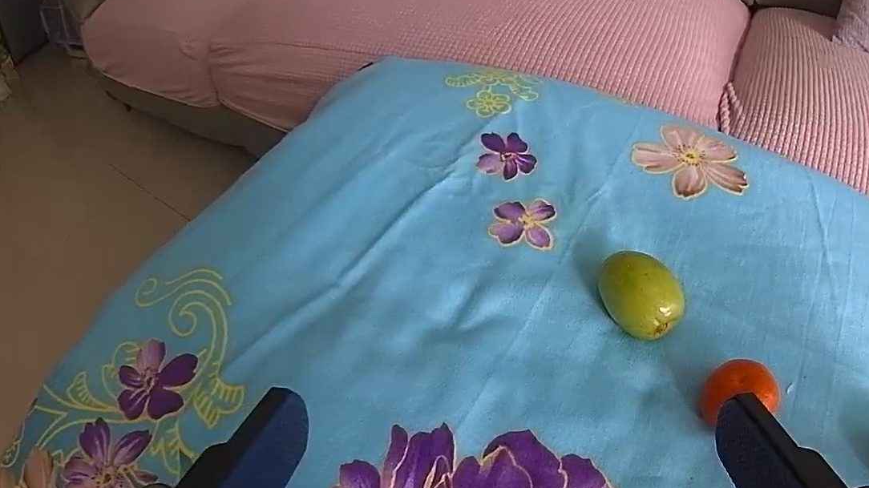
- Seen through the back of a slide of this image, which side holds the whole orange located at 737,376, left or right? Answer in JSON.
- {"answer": "left"}
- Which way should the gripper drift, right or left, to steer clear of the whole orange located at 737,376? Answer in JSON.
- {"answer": "left"}
